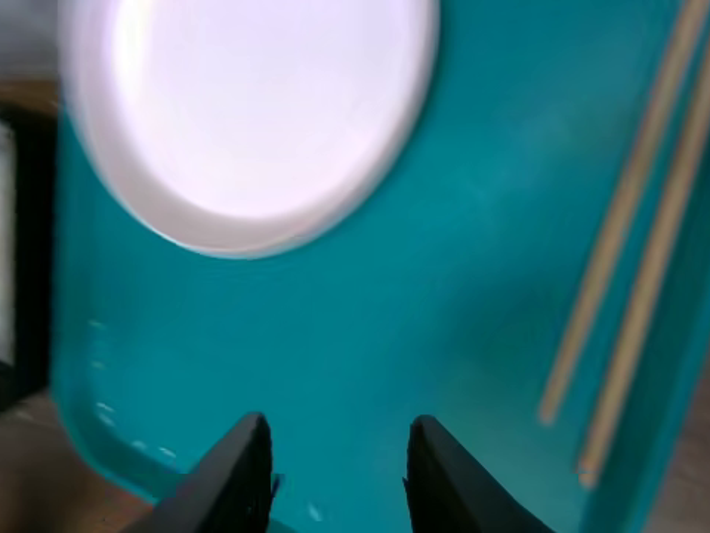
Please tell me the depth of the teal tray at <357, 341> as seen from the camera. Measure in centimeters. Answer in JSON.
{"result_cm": 21.9}
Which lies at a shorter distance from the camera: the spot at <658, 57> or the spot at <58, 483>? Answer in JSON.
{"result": "spot at <658, 57>"}
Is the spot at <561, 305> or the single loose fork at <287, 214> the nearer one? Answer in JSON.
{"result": null}
